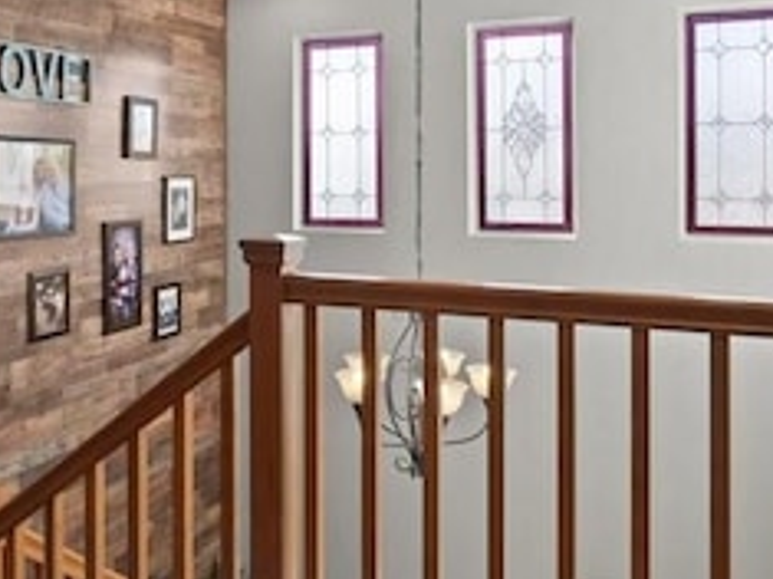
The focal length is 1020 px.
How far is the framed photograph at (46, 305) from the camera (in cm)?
461.7
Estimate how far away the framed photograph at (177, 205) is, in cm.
575.0
